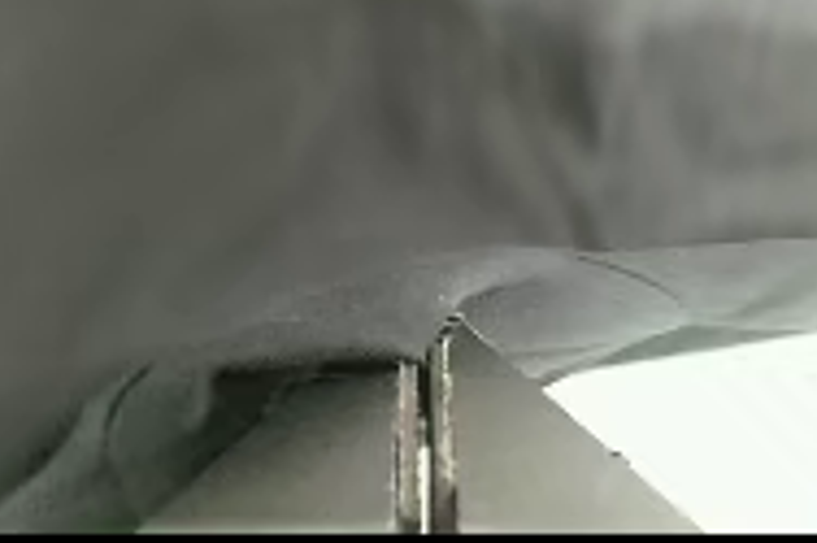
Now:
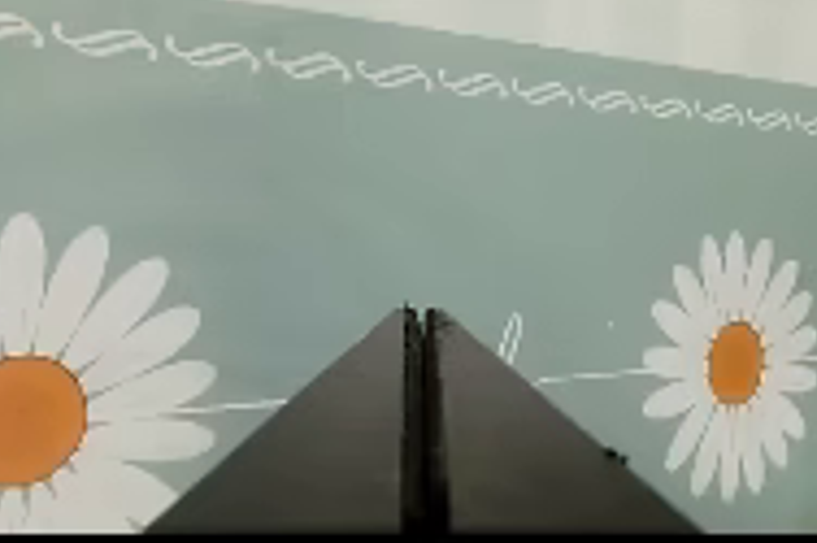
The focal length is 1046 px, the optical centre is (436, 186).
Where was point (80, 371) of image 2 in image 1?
out of view
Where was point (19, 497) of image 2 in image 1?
out of view
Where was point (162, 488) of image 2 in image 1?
out of view
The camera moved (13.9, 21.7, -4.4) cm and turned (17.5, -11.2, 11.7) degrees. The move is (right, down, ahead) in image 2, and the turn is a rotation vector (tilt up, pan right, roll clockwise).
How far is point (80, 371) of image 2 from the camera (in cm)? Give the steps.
Match in image 1: out of view, so can't triangulate
Estimated depth ≈ 32.2 cm
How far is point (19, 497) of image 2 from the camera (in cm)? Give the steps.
Match in image 1: out of view, so can't triangulate
Estimated depth ≈ 31.1 cm
